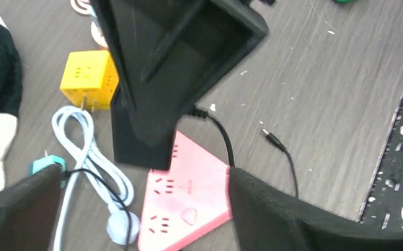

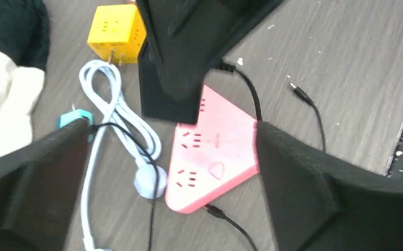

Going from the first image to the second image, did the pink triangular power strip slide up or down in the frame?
up
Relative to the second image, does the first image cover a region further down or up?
up
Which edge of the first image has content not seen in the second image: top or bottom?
top
